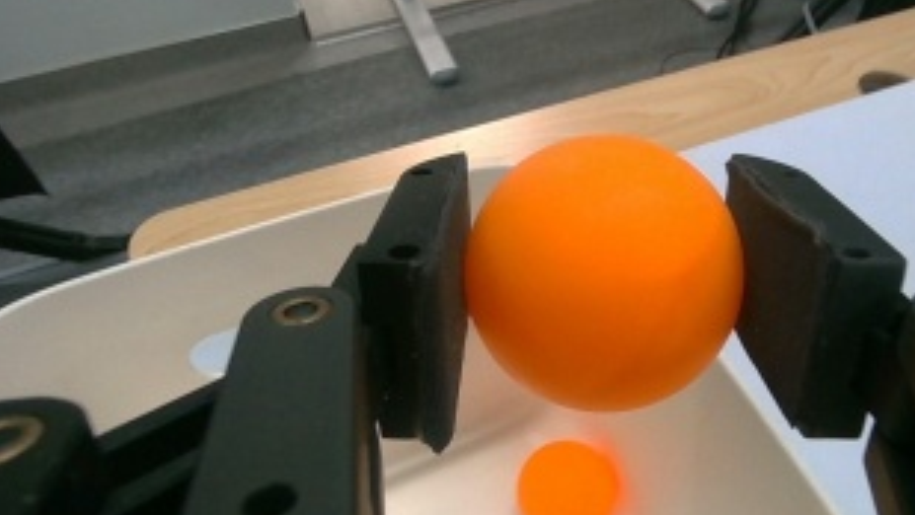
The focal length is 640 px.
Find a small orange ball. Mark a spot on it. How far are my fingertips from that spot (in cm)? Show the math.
Where the fingertips would meet: pixel (584, 235), depth ~ 10.8 cm
Small orange ball: pixel (567, 478), depth ~ 26.0 cm
Forward = object depth - fingertip depth = 26.0 - 10.8 = 15.2 cm
Right of the fingertips ~ 0.0 cm
Down from the fingertips ~ 9.1 cm
Distance = sqrt(forward**2 + right**2 + down**2) = sqrt(15.2**2 + 0.0**2 + 9.1**2) = 17.7 cm
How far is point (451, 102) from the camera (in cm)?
156.0
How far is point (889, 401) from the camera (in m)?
0.08
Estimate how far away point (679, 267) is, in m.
0.10
